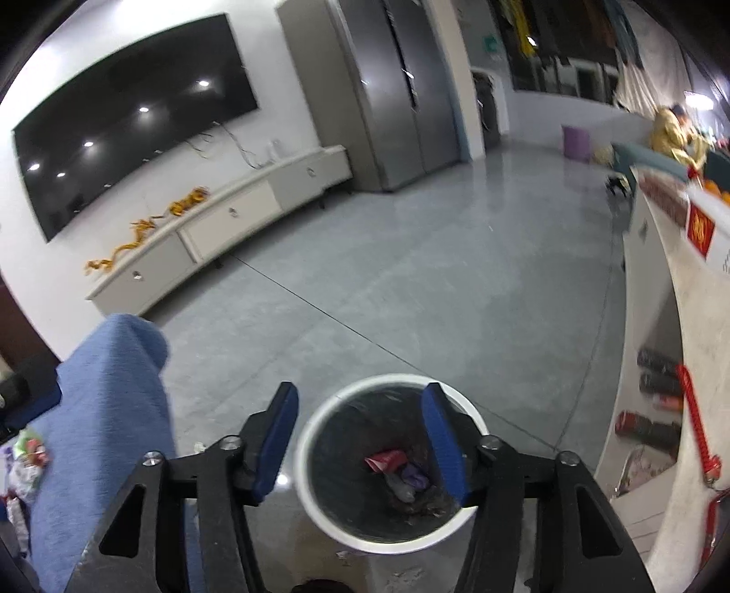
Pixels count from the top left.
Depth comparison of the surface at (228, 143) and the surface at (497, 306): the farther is the surface at (228, 143).
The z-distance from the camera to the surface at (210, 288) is 1.38 m.
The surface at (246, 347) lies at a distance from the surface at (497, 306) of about 0.86 m.
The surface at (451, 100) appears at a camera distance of 1.65 m.
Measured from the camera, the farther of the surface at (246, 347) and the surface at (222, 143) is the surface at (222, 143).
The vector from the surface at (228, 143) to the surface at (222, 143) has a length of 0.04 m.
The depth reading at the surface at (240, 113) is 1.28 m.
